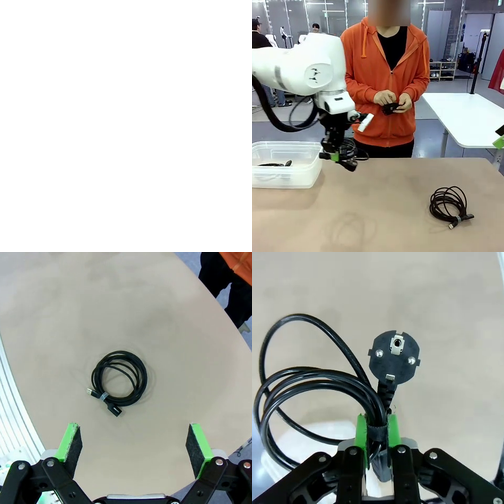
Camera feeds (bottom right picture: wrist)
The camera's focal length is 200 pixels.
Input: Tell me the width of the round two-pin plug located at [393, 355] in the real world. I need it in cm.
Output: About 3.2 centimeters
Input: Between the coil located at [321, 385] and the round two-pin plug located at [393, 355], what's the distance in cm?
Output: About 5.5 centimeters
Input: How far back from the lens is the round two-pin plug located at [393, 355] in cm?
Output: About 13.0 centimeters
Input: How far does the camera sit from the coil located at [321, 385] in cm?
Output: About 13.7 centimeters
